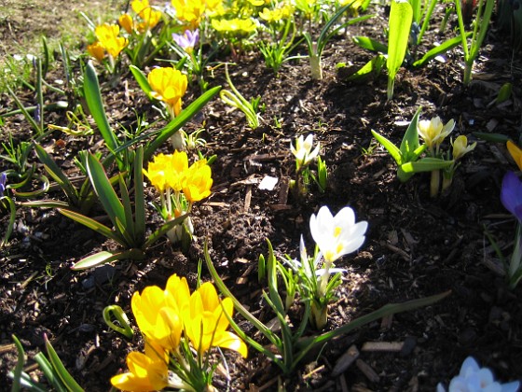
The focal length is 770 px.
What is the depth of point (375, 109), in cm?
87.1
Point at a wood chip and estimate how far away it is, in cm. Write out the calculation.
Location: (383, 346)
Edges: (363, 346), (402, 346)
Size in the image = 402 - 363 = 39 px
Physical size ≈ 3.3 cm
Depth = focal length · physical size / size in the image = 770 · 3.3 / 39 = 65.2 cm
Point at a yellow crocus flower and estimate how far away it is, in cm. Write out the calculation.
Location: (211, 322)
Edges: (196, 290), (243, 357)
Size in the image = √((243 - 196)² + (357 - 290)²) = 82 px
Physical size ≈ 6.3 cm
Depth = focal length · physical size / size in the image = 770 · 6.3 / 82 = 59.2 cm
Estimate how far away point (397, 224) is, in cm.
75.1
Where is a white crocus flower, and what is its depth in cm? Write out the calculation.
Location: (336, 237)
Edges: (320, 293), (344, 207)
Size in the image = √((344 - 320)² + (293 - 207)²) = 89 px
Physical size ≈ 7.5 cm
Depth = focal length · physical size / size in the image = 770 · 7.5 / 89 = 64.9 cm
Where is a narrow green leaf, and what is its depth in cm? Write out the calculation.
Location: (367, 319)
Edges: (298, 347), (449, 291)
Size in the image = √((449 - 298)² + (347 - 291)²) = 161 px
Physical size ≈ 12.9 cm
Depth = focal length · physical size / size in the image = 770 · 12.9 / 161 = 61.7 cm
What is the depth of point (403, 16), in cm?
81.3
